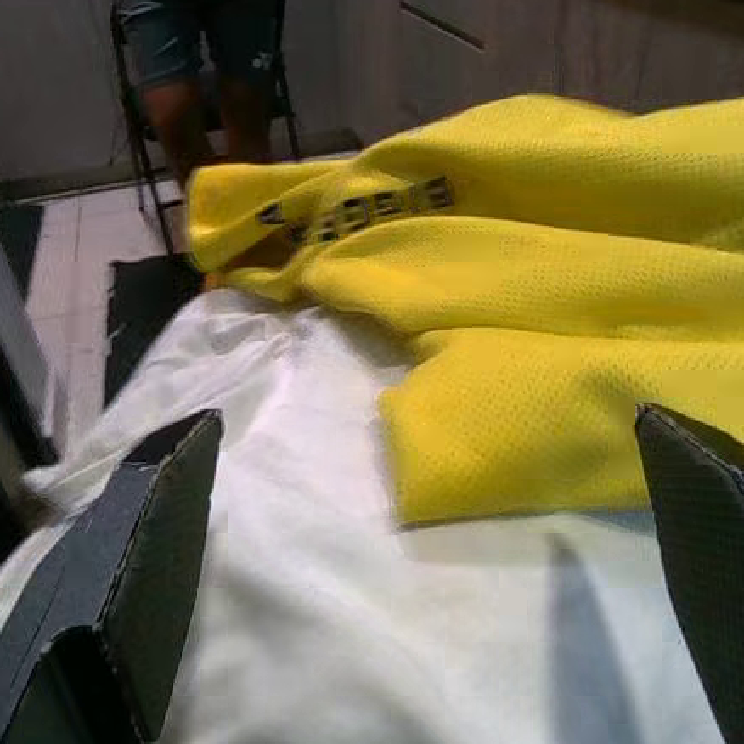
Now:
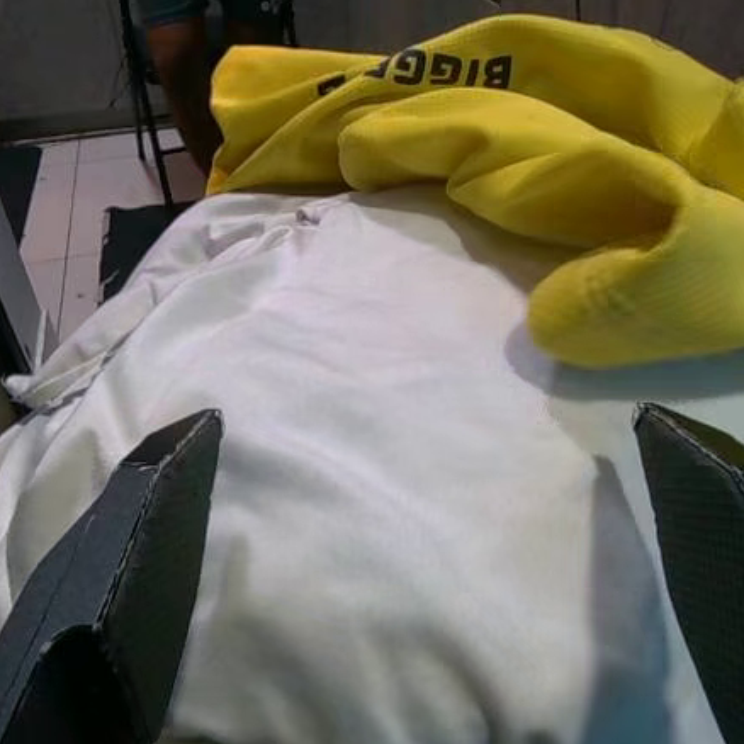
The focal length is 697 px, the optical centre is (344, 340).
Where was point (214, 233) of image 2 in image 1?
[219, 328]
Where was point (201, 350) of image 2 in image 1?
hidden
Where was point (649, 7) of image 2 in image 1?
[628, 53]
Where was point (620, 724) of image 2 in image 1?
out of view
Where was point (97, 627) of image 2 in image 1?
on the gripper
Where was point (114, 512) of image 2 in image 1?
on the gripper
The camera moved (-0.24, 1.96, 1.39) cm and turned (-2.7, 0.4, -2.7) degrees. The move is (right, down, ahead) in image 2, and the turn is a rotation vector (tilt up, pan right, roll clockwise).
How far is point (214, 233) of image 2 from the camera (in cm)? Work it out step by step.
In image 1: (219, 328)
Lens distortion: small
Without the rotation = (219, 328) rotated by (2.7, -0.4, 2.7) degrees = (215, 289)
Disparity in y = 289 - 233 = 56 px
Pixels from centre = 289 - 340 = -51 px
Depth = (focal length * move down - pixels from centre * move ahead) / disparity = (697 * 1.96 - (-51) * 1.39) / 56 = (1366.12 - (-70.89)) / 56 = 1437.01 / 56 = 25.7 cm
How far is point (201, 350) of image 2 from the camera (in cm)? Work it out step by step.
In image 1: hidden, so can't triangulate
Depth by eye: about 15.6 cm
